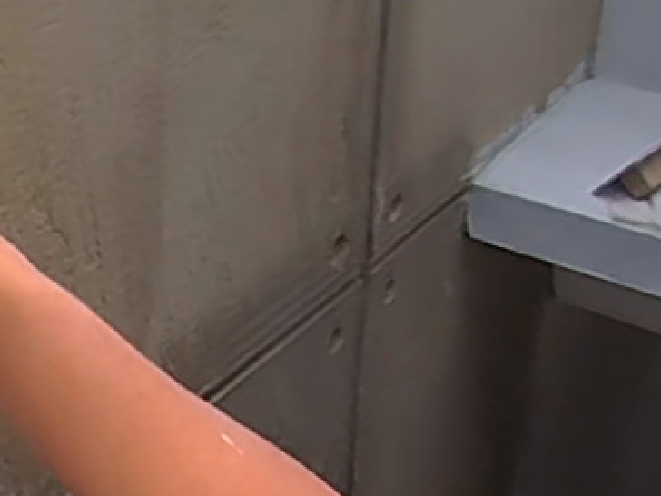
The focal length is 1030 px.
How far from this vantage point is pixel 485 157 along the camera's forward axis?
1.34 metres

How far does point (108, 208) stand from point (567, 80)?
95.9 cm

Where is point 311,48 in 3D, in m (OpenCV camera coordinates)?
(-0.019, -0.172, 0.902)

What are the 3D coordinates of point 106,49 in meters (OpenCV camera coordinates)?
(-0.154, -0.136, 0.696)

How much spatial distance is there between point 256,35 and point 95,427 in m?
0.51

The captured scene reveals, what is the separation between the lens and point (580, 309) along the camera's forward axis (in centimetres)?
176.7

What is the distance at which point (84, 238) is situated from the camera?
2.402ft

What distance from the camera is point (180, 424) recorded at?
399mm

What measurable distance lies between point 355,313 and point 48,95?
1.917 feet

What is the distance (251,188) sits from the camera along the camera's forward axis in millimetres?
895

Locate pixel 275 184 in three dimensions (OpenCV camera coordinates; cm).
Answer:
(-5.1, -5.7, 92.4)

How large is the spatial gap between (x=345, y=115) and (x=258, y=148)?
13.3cm

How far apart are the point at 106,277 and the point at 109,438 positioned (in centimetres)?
39.1

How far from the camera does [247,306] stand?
96.0 centimetres

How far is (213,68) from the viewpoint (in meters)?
0.80

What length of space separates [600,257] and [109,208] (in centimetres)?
73.4

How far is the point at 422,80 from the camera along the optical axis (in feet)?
3.60

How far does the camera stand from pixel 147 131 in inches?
29.92
